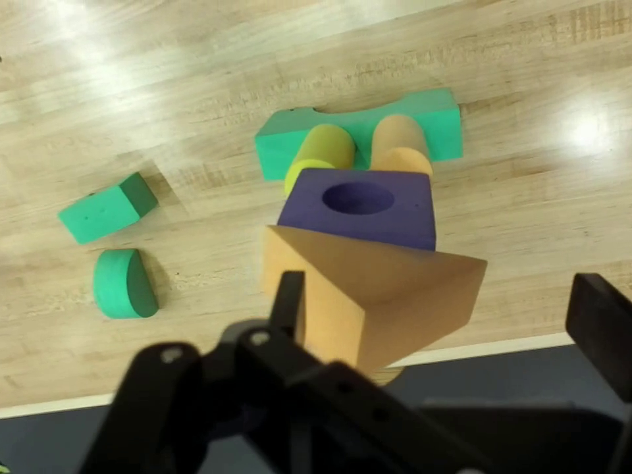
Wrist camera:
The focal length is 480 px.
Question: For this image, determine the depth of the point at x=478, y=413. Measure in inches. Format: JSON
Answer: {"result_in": 3.6}

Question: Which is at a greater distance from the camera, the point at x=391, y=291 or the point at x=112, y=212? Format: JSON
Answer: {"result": "point at x=112, y=212"}

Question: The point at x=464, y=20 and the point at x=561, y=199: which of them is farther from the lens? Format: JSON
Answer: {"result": "point at x=561, y=199"}

